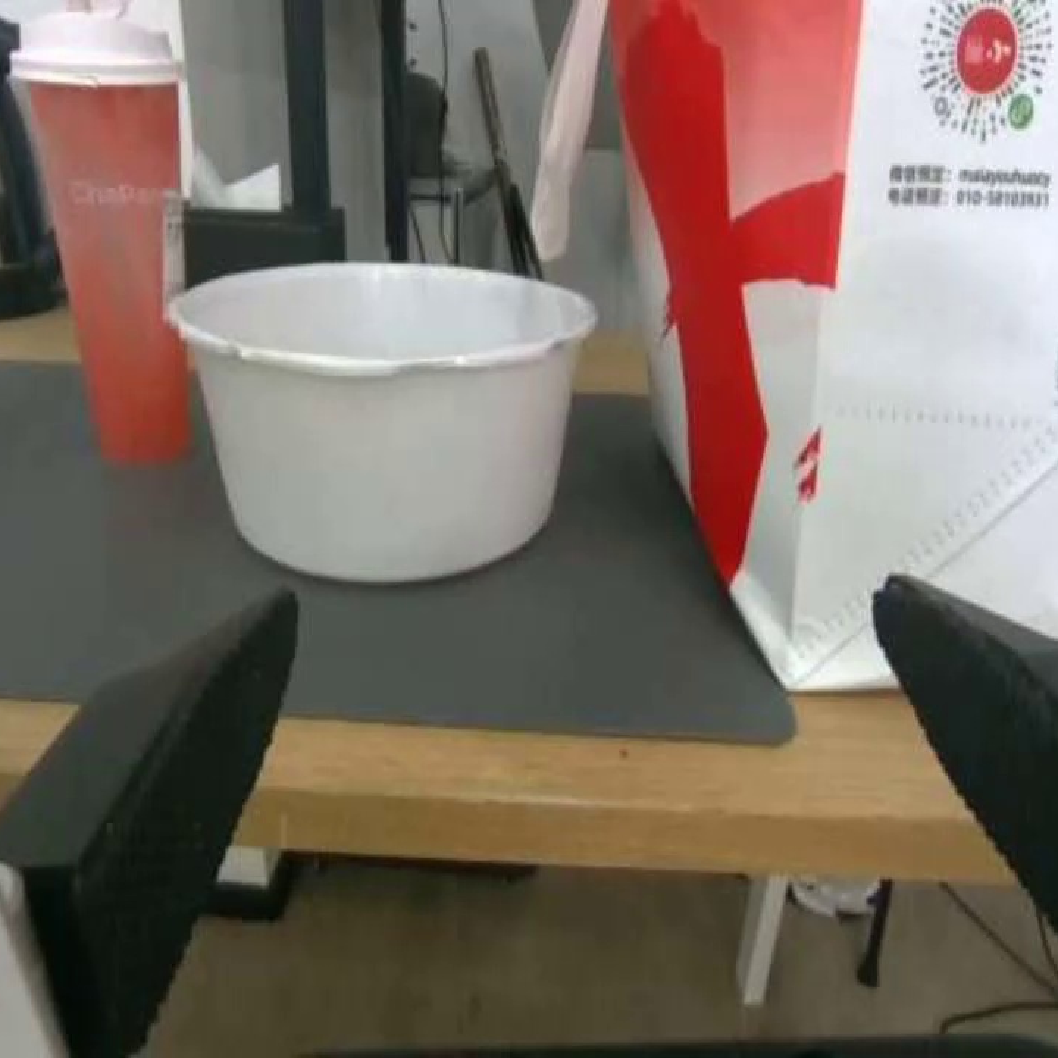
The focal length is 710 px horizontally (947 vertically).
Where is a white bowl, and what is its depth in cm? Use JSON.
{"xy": [390, 398], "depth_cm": 31.3}
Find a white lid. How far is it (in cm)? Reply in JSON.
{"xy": [91, 49], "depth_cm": 37.8}
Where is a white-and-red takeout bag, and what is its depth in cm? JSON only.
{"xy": [933, 222], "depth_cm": 26.5}
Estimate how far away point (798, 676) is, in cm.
30.6
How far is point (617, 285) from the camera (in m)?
3.325
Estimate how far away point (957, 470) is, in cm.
28.2
